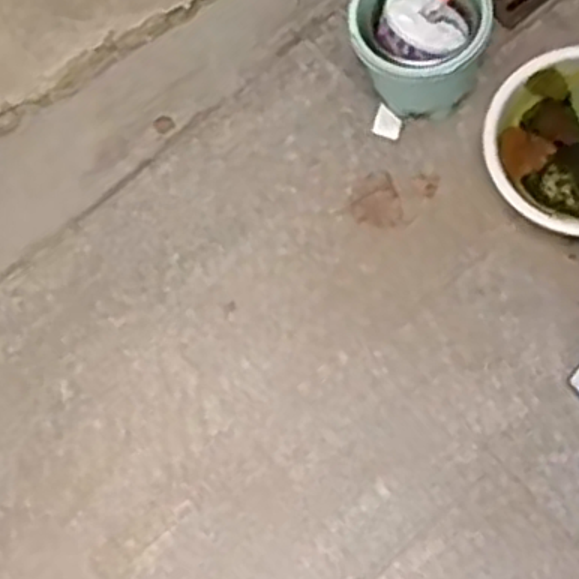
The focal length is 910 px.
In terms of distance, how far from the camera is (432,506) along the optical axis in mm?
1493

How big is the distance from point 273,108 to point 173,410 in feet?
2.003

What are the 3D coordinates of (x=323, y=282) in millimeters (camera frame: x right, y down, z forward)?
(64, -12, 1657)

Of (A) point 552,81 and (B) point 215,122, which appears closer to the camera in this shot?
(A) point 552,81

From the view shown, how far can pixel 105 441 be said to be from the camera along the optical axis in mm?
1646

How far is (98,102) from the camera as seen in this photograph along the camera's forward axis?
5.994 feet

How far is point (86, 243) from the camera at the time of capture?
1.770 m

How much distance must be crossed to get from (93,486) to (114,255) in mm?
428

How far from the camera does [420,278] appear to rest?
1.639 metres

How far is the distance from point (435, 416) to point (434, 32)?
0.665 meters

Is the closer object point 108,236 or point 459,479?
point 459,479

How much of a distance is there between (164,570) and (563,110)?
1047 mm

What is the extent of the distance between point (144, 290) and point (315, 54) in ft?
1.881

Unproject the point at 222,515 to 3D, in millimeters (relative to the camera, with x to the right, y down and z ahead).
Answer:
(-110, 382, 1552)

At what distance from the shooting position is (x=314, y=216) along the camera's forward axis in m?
1.709

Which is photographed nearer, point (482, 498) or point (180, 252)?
point (482, 498)

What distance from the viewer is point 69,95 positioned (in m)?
1.831

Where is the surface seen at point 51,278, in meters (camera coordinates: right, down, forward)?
(-0.440, -0.020, 1.758)

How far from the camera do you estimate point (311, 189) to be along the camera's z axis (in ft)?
5.663

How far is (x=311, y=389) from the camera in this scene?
1.595 m

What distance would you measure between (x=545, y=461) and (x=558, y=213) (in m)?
0.436
